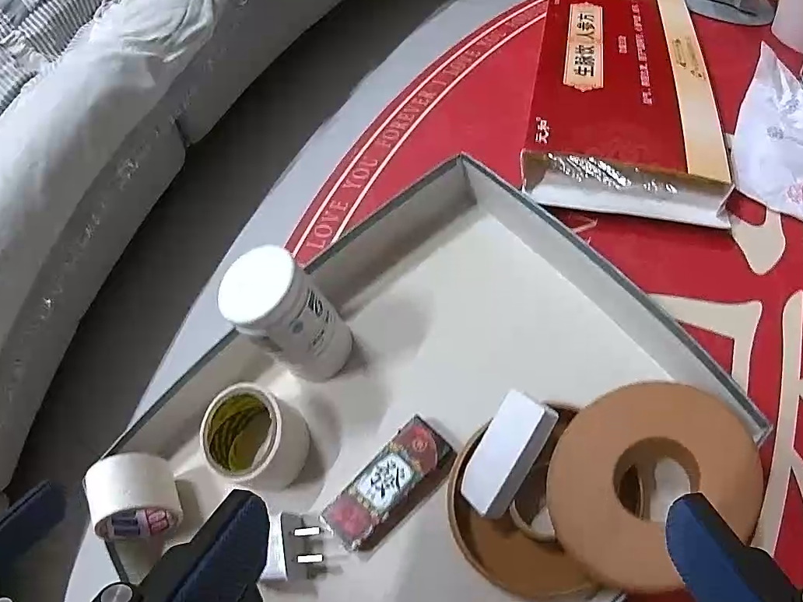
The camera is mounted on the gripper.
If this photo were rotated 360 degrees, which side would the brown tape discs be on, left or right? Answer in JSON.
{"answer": "right"}

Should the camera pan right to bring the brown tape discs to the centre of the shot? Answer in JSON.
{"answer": "yes"}

